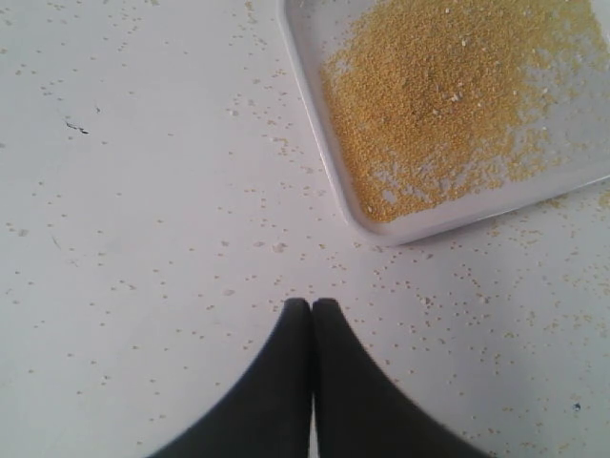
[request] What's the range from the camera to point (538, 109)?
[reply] 33.8 cm from the camera.
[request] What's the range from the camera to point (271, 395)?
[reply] 7.5 cm from the camera.
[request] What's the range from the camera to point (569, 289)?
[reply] 32.3 cm from the camera.
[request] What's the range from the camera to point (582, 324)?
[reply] 31.9 cm from the camera.
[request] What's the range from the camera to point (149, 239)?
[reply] 28.2 cm from the camera.
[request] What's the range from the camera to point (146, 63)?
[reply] 30.2 cm from the camera.
